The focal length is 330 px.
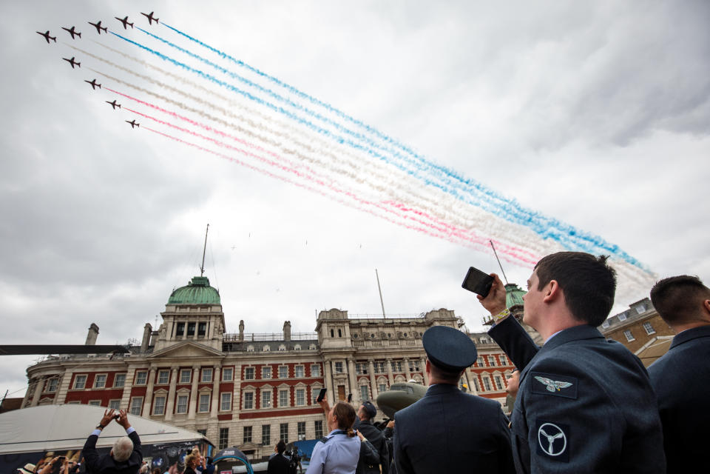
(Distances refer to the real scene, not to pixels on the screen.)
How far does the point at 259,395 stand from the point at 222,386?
4235 millimetres

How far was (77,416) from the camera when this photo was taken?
44.9 feet

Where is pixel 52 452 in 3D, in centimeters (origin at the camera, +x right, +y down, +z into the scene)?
(-1155, 824, 1267)

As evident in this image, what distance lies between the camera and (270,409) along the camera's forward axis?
122ft

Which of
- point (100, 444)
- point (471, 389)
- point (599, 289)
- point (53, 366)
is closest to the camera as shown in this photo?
point (599, 289)

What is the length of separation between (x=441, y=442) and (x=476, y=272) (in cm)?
141

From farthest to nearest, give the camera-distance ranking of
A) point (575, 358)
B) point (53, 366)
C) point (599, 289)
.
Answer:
1. point (53, 366)
2. point (599, 289)
3. point (575, 358)

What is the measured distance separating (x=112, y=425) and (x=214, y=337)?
2633 cm

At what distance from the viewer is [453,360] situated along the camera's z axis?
110 inches

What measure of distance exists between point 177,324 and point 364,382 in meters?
23.7

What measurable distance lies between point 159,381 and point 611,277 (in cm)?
4396

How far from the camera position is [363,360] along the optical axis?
42.6m

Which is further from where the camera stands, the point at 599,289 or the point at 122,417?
the point at 122,417

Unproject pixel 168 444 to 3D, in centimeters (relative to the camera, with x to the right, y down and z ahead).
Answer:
(-840, 933, 1496)

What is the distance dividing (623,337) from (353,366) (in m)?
32.8

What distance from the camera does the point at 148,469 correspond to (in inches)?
523

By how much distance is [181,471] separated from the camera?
44.9 ft

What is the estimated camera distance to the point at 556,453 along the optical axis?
1383 millimetres

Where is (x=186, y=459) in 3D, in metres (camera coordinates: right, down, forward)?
(-5.23, 6.91, 10.30)

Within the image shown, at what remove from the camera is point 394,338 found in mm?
45875

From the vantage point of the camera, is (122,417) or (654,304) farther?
(122,417)

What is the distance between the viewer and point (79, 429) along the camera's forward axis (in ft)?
44.2
